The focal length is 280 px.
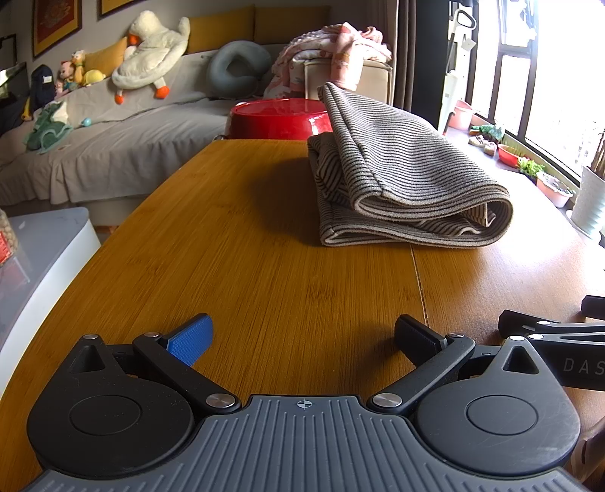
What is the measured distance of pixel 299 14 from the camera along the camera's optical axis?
1118mm

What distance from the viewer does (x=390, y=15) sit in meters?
0.68

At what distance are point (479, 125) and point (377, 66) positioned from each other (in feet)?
9.70

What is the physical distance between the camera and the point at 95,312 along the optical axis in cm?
15.8

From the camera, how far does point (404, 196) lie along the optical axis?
186 millimetres

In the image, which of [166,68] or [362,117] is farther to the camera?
[166,68]

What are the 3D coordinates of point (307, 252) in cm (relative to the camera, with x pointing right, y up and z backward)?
(0.4, -0.2, -21.0)

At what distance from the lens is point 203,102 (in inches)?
44.90

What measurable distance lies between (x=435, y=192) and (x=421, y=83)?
1174mm

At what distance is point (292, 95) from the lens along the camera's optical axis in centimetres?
76.6

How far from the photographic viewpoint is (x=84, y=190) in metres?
0.92

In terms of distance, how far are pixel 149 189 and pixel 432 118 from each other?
129.2 centimetres

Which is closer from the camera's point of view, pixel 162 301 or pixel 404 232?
pixel 162 301

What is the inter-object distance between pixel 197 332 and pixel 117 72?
5.788 ft

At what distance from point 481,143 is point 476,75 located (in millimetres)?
1506

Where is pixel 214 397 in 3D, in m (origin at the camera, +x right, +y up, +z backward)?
(-0.023, -0.038, -0.063)

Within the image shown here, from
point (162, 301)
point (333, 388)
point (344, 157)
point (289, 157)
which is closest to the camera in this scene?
point (333, 388)

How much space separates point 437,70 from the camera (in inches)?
40.04

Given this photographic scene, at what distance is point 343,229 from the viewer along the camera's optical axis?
201mm

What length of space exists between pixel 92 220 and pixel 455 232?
4.535ft

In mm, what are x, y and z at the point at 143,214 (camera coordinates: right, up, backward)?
(-163, 36, -256)

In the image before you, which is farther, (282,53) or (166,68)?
(166,68)

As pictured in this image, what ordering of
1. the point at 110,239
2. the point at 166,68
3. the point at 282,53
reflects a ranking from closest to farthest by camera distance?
the point at 110,239 < the point at 282,53 < the point at 166,68
